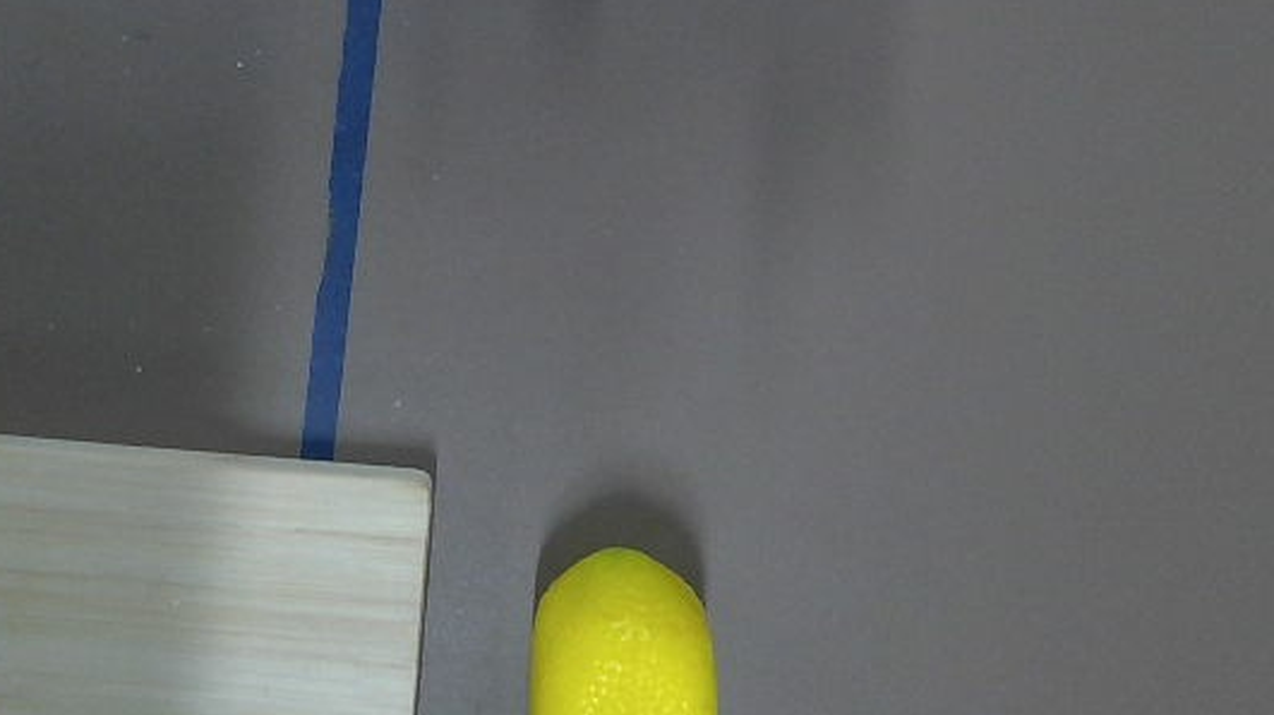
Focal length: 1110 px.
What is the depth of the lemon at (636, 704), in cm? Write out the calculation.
Physical size ≈ 5.0 cm
Edge pixels: (531, 704), (716, 704)
Size in the image = 716 - 531 = 185 px
Depth = focal length * physical size / size in the image = 1110 * 5.0 / 185 = 30.0 cm
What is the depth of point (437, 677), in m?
0.338
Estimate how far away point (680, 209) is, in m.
0.329
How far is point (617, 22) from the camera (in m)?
0.324
